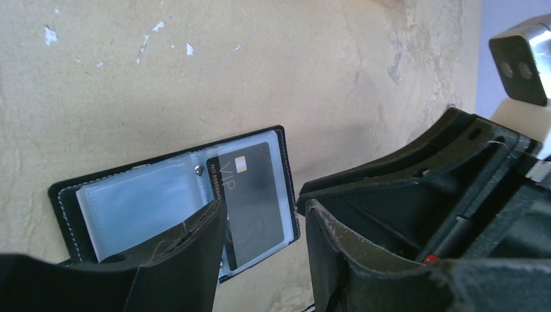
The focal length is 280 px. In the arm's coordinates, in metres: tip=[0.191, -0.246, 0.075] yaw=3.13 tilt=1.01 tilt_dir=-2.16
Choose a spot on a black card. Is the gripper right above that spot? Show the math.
Black card: at (240, 169)
Spot straight below the gripper: (216, 193)
Gap right in the picture ≈ 0.020 m
Gap up in the picture ≈ 0.015 m
Picture right, in the arm's axes = (cos(yaw), sin(yaw)) = (cos(3.13), sin(3.13)) = (-1.000, 0.012)
Picture up, in the arm's axes = (-sin(yaw), cos(yaw)) = (-0.012, -1.000)
Move = gap right * picture right + gap up * picture up = 0.020 * (-1.000, 0.012) + 0.015 * (-0.012, -1.000) = (-0.020, -0.015) m
New position = tip + move = (0.191, -0.246) + (-0.020, -0.015) = (0.171, -0.261) m
Distance to move = sqrt((-0.020)^2 + (-0.015)^2) = 0.025 m
Lined up (within 0.02 m)? 0.025 >= 0.02, so no
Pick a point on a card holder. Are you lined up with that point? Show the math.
Card holder: at (117, 205)
Spot straight below the gripper: (216, 193)
Gap right in the picture ≈ -0.060 m
Gap up in the picture ≈ 0.001 m
Picture right, in the arm's axes = (cos(yaw), sin(yaw)) = (cos(3.13), sin(3.13)) = (-1.000, 0.012)
Picture up, in the arm's axes = (-sin(yaw), cos(yaw)) = (-0.012, -1.000)
Move = gap right * picture right + gap up * picture up = -0.060 * (-1.000, 0.012) + 0.001 * (-0.012, -1.000) = (0.060, -0.002) m
New position = tip + move = (0.191, -0.246) + (0.060, -0.002) = (0.251, -0.248) m
Distance to move = sqrt(0.060^2 + (-0.002)^2) = 0.060 m
Lined up (within 0.02 m)? 0.060 >= 0.02, so no
